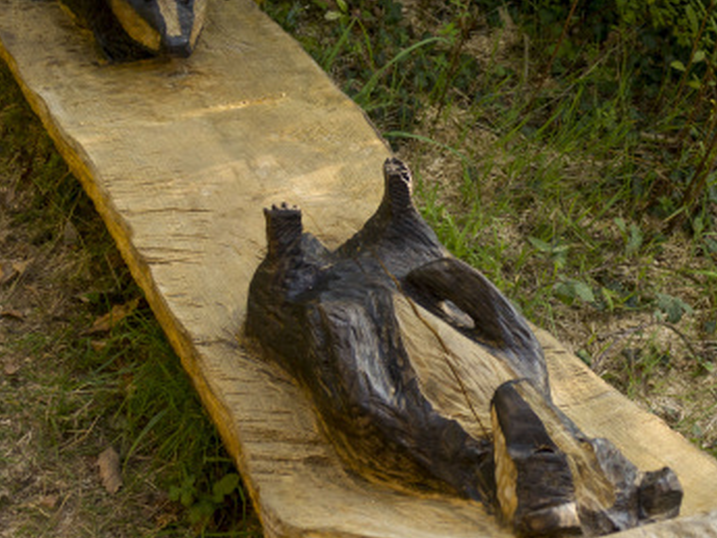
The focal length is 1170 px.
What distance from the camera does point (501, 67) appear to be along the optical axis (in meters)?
4.57

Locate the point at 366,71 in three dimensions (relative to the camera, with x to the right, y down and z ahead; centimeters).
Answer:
(4, -76, 451)

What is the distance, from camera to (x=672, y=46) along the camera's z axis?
454 cm

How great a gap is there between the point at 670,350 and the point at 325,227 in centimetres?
120

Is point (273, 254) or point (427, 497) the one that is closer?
point (427, 497)

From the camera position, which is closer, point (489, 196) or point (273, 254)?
point (273, 254)

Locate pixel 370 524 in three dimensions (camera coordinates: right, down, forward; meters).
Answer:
(0.03, 0.50, 2.29)

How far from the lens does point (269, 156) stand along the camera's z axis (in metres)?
3.62

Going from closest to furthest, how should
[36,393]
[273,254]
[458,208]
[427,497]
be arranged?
[427,497] → [273,254] → [36,393] → [458,208]

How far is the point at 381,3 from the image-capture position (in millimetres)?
4716

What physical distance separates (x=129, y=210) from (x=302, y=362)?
92 cm

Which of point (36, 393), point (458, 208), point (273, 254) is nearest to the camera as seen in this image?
point (273, 254)

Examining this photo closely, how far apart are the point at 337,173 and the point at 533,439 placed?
5.02 ft

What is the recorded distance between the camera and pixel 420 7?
477 cm

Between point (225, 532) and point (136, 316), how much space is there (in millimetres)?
825

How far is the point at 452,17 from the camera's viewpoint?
4765 mm

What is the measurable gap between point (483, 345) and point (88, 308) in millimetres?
1534

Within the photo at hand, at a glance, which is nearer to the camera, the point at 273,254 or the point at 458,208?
the point at 273,254

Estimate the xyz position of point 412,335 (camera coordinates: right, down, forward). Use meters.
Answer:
(0.12, 0.15, 2.63)

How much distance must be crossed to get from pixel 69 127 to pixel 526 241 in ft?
4.93

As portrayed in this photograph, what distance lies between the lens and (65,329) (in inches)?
144

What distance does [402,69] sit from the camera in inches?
178

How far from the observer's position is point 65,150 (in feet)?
12.1
